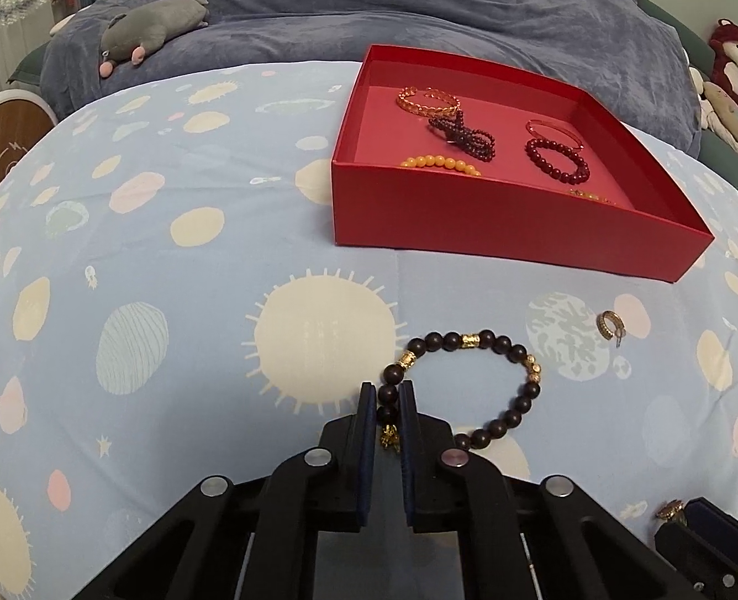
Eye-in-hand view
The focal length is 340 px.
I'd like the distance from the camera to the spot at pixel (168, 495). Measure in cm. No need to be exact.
I'd say 10cm.

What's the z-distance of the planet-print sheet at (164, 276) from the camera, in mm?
156mm or so.

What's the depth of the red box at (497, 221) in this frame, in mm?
Its depth is about 149mm.

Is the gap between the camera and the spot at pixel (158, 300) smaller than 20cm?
yep

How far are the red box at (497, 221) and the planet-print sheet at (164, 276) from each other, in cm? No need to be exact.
Roughly 17cm.

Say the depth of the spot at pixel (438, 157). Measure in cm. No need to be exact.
Looks like 21cm.

